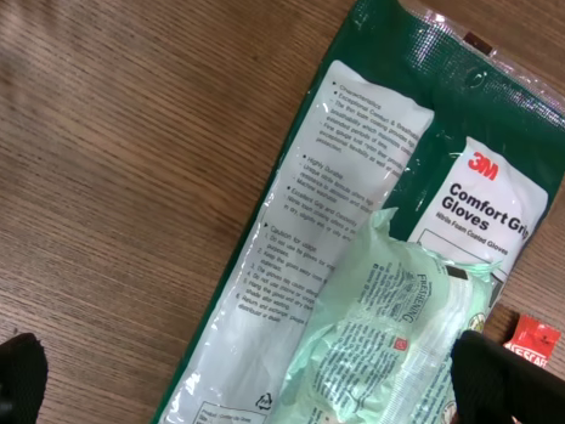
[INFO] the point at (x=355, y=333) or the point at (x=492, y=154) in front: the point at (x=355, y=333)
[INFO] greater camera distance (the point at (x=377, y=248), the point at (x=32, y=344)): the point at (x=377, y=248)
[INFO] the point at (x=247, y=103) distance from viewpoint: 17.8 cm
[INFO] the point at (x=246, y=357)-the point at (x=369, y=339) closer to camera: the point at (x=369, y=339)
